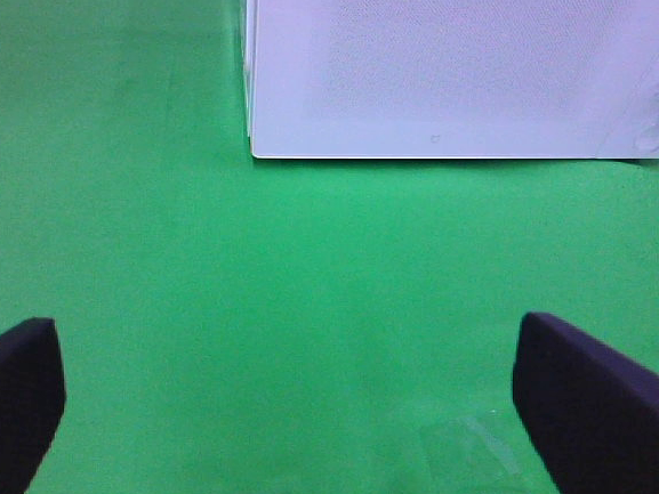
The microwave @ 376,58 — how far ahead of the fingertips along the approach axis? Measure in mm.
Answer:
The axial distance from the jaws to the microwave @ 376,58 is 387 mm.
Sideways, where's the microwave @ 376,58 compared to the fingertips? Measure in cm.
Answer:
The left/right gap between the gripper fingers and the microwave @ 376,58 measures 7.7 cm to the right.
